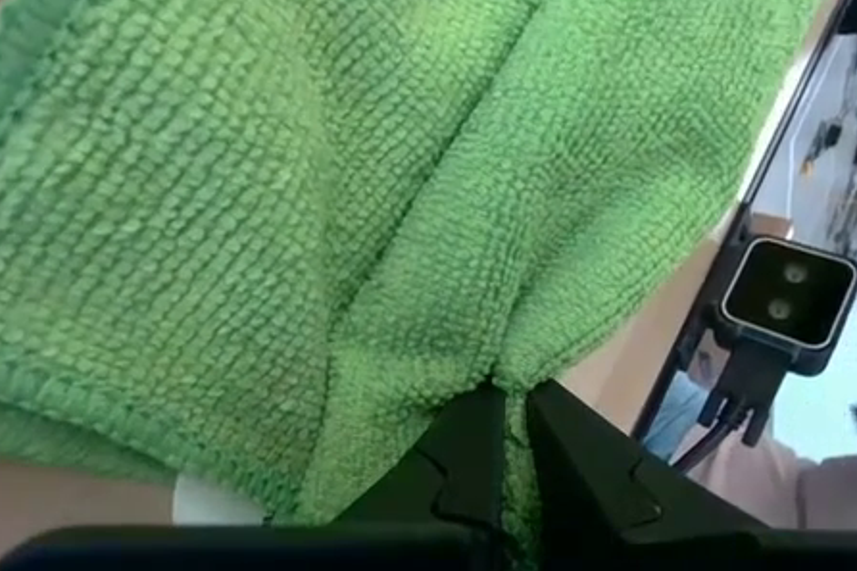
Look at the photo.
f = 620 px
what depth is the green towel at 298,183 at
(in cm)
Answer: 8.5
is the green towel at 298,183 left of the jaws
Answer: Yes
